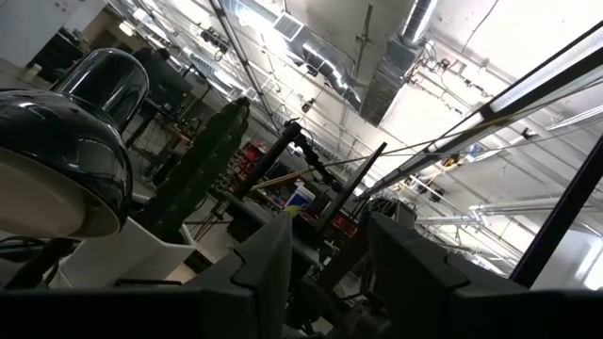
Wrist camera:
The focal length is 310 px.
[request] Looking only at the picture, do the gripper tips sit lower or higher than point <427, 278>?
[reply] Higher
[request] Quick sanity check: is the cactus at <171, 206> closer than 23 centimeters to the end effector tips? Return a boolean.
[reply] False
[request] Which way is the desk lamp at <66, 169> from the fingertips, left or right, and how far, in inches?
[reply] 5.9 inches left
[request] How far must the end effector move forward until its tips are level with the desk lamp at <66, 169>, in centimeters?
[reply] 7.0 centimeters
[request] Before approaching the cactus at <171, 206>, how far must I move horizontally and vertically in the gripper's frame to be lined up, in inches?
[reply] 7.9 inches left, 5.4 inches down
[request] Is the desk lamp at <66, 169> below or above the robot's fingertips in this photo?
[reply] Above
